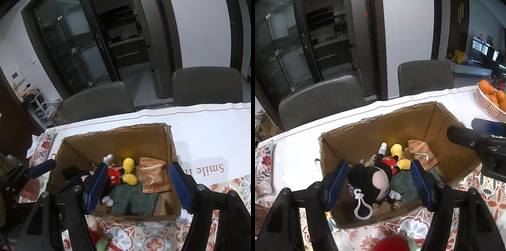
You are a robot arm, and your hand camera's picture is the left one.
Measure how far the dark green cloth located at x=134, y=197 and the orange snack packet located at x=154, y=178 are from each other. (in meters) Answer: 0.06 meters
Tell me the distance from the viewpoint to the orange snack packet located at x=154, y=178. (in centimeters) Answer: 22 centimeters
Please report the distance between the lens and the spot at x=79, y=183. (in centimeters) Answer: 13 centimeters
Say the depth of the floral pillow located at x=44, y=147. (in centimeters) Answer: 46 centimeters
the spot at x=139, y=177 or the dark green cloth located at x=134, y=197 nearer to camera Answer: the dark green cloth located at x=134, y=197
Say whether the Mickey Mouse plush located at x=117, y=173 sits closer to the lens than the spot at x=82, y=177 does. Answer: no
